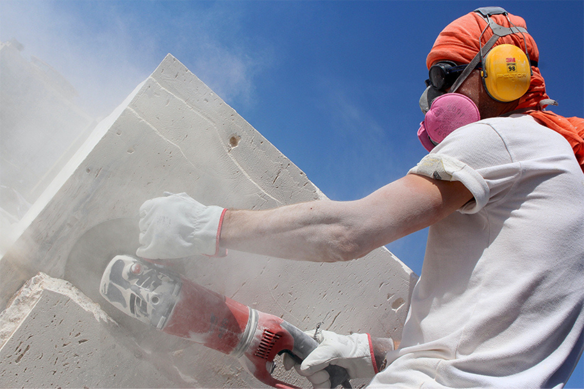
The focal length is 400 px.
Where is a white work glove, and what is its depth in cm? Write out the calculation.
Location: (179, 228)
Edge pixels: (139, 228), (220, 228)
Apparent size = 220 - 139 = 81 px
Real size ≈ 12.0 cm
Distance from the camera = focal length * real size / apparent size = 400 * 12.0 / 81 = 59.3 cm
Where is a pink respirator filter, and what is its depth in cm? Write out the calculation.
Location: (446, 117)
Edge pixels: (419, 139), (471, 99)
Apparent size = sqrt((471 - 419)^2 + (139 - 99)^2) = 66 px
Real size ≈ 10.8 cm
Distance from the camera = focal length * real size / apparent size = 400 * 10.8 / 66 = 65.5 cm
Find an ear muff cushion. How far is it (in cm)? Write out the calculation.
Location: (506, 73)
Edge pixels: (505, 44), (506, 101)
Apparent size = sqrt((506 - 505)^2 + (101 - 44)^2) = 57 px
Real size ≈ 9.3 cm
Distance from the camera = focal length * real size / apparent size = 400 * 9.3 / 57 = 65.3 cm
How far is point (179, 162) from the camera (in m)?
0.800
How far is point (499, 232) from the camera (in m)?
0.519
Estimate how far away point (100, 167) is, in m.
0.735
